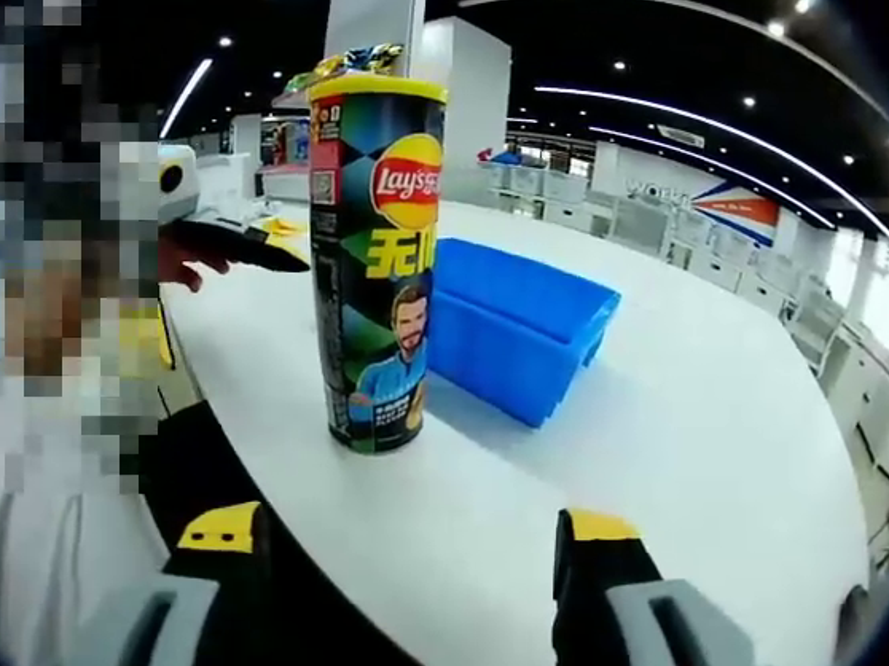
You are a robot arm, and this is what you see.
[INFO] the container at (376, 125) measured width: 0.058 m
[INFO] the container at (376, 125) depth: 0.114 m
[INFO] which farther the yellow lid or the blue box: the blue box
